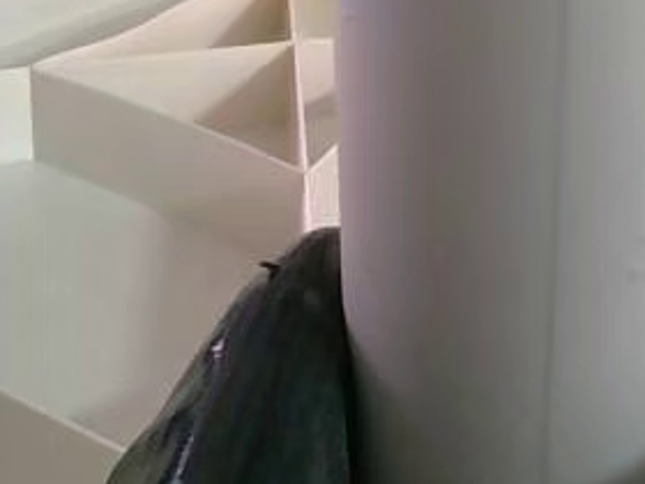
1. From this vantage point, how far off is point [1, 157]?
Depth: 34.4 cm.
2. distance from point [1, 157] to point [208, 14]?
Close to 13.6 cm.
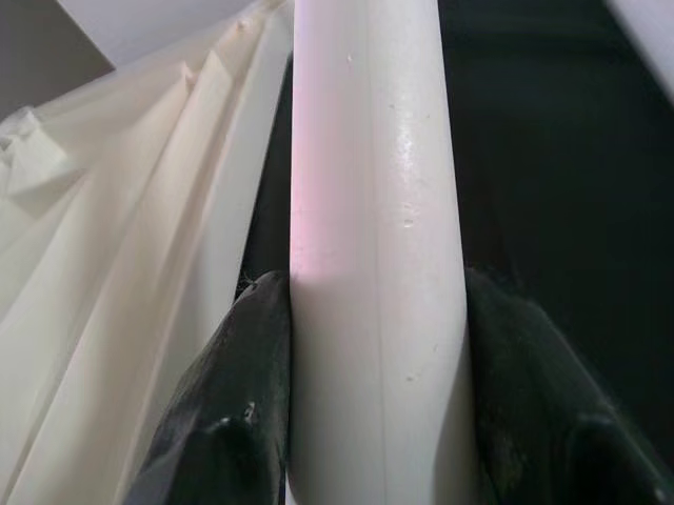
3. From this vantage point, how far off is point [338, 281]?
Depth: 7.6 cm.
4. distance from point [314, 150] to point [338, 281]?
Close to 2.8 cm.
